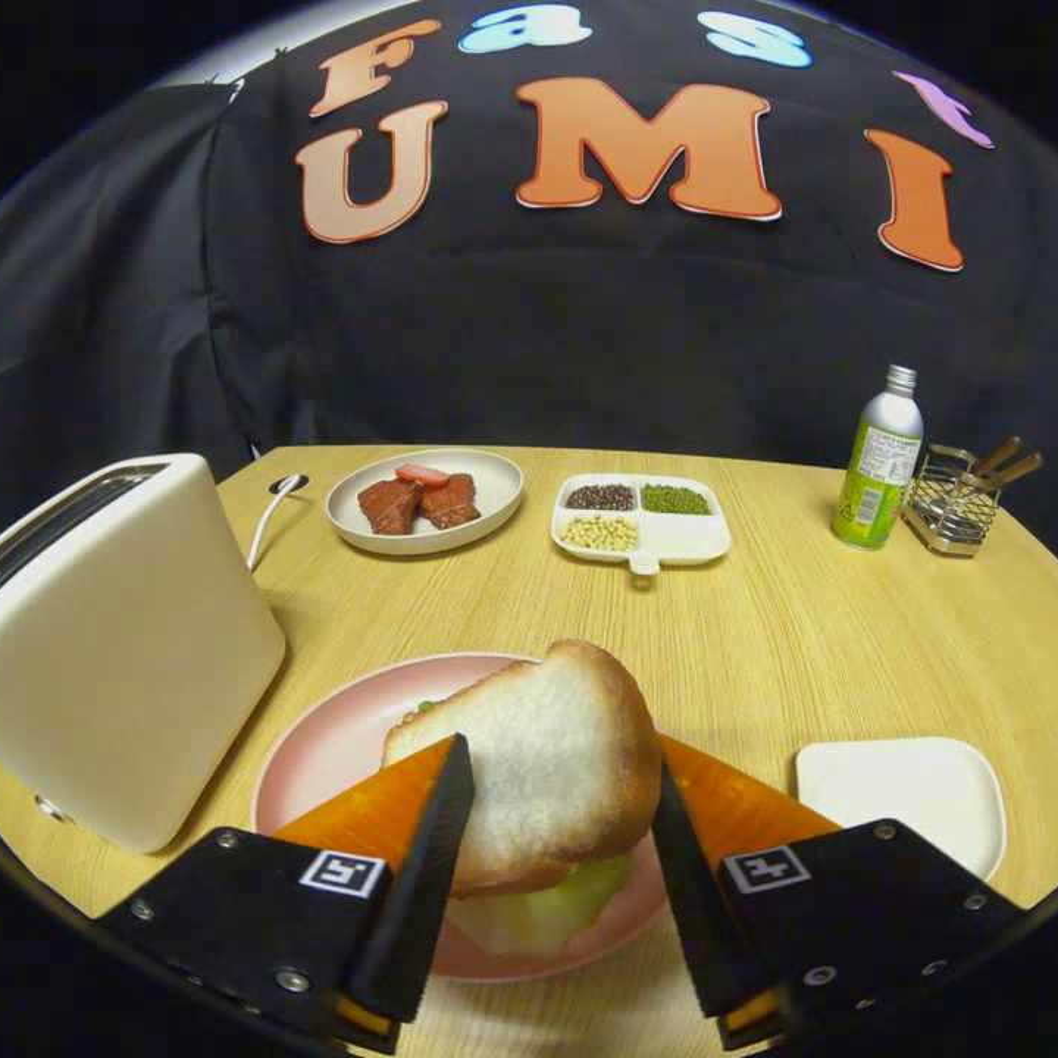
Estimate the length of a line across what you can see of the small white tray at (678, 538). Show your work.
True span ≈ 17.3 cm
Opposite edges: (551, 521), (728, 528)
Apparent span = √((728 - 551)² + (528 - 521)²) = 177 px
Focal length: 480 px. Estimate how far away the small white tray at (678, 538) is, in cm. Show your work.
Depth = focal length × true span / apparent span = 480 × 17.3 / 177 = 46.9 cm
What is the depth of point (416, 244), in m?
0.61
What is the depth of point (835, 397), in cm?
61.8
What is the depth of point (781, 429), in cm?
67.6
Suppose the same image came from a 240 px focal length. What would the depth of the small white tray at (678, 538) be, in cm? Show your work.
Depth = focal length × true span / apparent span = 240 × 17.3 / 177 = 23.5 cm
